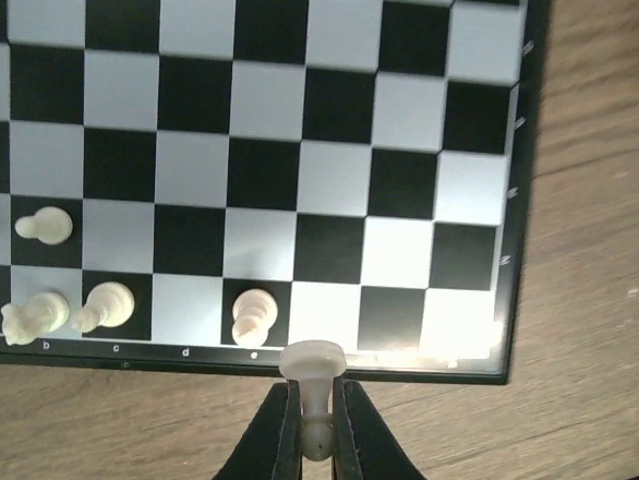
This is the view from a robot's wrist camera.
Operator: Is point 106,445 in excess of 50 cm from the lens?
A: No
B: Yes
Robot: A: No
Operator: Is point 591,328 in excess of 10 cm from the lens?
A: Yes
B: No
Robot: A: Yes
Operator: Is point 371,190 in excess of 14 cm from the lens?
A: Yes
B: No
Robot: A: Yes
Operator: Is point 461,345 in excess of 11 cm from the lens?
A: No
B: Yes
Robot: B: Yes
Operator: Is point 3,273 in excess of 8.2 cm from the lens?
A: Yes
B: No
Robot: A: Yes
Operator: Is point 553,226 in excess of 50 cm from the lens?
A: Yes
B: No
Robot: B: No
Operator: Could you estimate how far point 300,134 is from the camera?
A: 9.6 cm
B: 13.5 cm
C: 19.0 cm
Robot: C: 19.0 cm
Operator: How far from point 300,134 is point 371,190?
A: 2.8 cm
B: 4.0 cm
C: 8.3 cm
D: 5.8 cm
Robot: B: 4.0 cm
